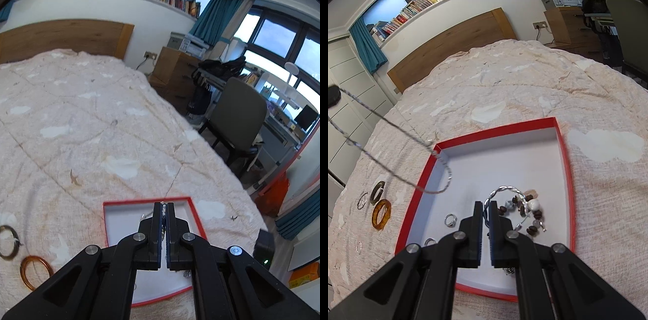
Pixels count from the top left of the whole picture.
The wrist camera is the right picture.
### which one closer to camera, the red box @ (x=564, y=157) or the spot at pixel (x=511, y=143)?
The red box @ (x=564, y=157).

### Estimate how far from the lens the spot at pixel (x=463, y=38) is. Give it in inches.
48.2 inches.

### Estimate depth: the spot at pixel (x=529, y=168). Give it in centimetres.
19.4 centimetres.

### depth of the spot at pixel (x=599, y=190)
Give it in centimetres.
12.4 centimetres.

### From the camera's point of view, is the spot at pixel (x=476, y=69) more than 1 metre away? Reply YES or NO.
NO.

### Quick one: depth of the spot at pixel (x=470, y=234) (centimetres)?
8.0 centimetres.

